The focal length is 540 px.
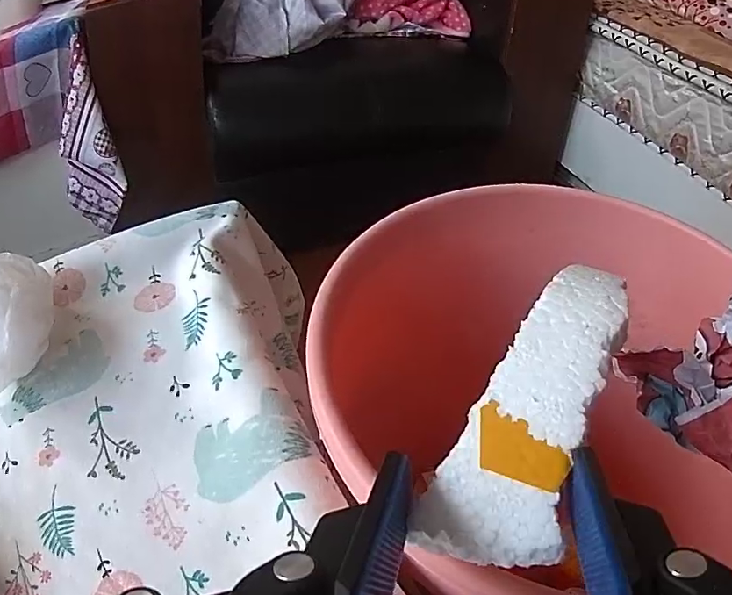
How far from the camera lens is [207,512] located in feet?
0.59

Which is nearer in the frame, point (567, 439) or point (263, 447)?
point (567, 439)

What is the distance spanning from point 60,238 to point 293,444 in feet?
3.04

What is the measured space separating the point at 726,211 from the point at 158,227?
2.833 ft

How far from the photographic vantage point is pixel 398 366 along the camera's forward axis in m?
0.26

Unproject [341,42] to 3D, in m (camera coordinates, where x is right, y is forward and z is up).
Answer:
(-0.066, 0.945, 0.477)

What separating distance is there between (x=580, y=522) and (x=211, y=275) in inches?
8.28

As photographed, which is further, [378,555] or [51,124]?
[51,124]

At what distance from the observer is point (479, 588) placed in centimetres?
12.2

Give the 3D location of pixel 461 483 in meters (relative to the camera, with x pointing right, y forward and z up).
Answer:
(0.020, 0.115, -0.042)

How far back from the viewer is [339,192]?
0.98 meters

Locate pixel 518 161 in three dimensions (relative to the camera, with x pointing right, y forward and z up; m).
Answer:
(0.312, 1.086, 0.292)

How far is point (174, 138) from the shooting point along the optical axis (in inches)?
32.26

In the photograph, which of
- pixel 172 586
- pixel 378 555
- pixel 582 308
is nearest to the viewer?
pixel 378 555

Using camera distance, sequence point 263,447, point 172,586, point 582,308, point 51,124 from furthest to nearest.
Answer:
point 51,124
point 263,447
point 172,586
point 582,308

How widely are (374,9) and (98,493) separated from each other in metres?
1.01

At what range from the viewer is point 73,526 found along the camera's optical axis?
0.18m

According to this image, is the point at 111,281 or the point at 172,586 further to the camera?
the point at 111,281

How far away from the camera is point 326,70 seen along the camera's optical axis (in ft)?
2.89

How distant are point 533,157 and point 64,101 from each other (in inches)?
36.52

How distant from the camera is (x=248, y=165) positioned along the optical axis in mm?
876

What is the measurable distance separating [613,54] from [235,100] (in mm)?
711

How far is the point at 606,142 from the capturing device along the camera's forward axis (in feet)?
3.30
